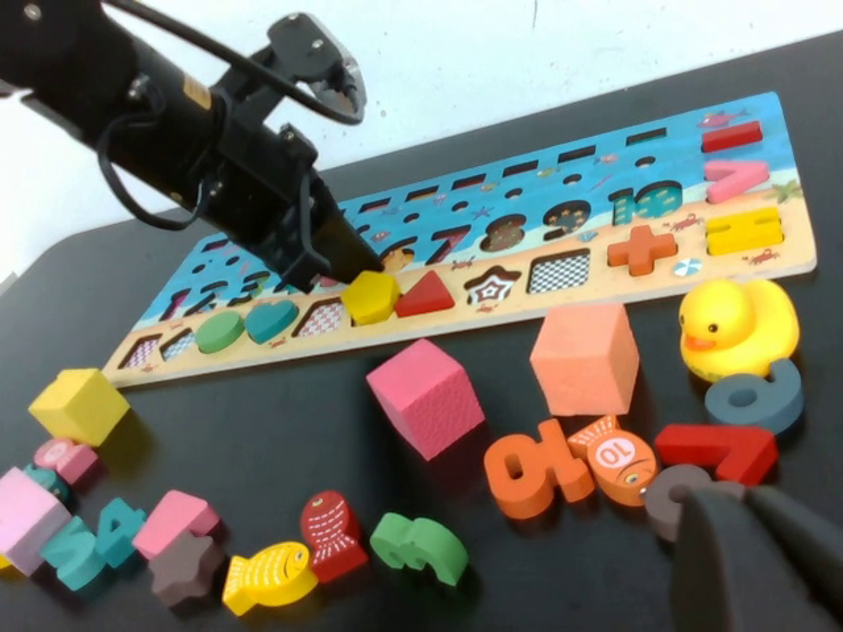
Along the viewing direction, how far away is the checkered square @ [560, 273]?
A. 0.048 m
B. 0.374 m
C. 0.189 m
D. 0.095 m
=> B
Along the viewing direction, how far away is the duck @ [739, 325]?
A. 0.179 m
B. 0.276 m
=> B
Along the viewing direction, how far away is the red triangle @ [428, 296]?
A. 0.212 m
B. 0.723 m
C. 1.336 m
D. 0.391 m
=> D
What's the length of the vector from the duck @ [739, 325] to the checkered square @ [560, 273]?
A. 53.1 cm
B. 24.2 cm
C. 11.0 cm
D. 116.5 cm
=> C
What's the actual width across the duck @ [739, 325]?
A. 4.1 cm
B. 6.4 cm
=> A
